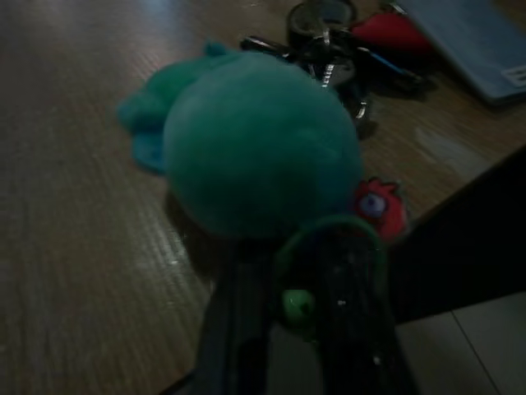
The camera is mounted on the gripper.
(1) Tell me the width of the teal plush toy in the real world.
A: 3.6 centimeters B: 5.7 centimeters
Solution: B
